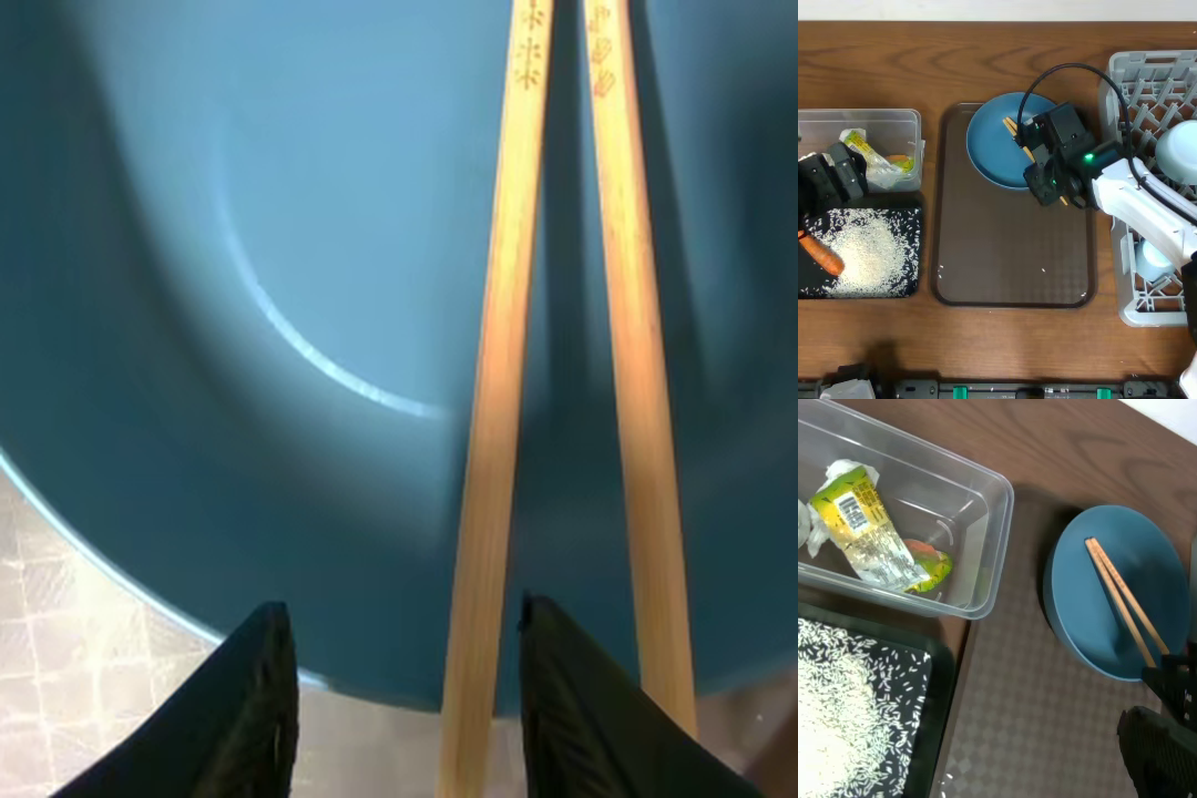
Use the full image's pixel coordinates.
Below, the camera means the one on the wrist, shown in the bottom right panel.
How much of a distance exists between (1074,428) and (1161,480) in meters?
0.161

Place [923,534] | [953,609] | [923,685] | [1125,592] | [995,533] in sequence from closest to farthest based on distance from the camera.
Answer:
[953,609], [995,533], [923,685], [923,534], [1125,592]

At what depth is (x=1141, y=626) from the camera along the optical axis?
0.481m

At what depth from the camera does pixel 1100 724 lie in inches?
17.58

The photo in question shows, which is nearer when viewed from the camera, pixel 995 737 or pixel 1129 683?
pixel 995 737

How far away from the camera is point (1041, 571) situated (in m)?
0.444

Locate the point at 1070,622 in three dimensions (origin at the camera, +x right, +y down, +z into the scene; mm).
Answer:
(85, 29, 448)

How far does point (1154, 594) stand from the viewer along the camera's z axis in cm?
49.8

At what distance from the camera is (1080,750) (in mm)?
429

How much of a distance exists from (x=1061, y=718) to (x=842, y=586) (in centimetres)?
28.4

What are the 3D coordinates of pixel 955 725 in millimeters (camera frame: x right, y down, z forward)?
(-44, 129, 363)

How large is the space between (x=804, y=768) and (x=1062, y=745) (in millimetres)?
271

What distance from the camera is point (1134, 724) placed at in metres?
0.096

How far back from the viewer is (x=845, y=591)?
1.010ft

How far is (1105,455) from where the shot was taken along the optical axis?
52.6 cm

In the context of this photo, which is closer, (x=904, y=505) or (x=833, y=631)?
(x=833, y=631)

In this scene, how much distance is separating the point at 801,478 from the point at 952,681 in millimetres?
253
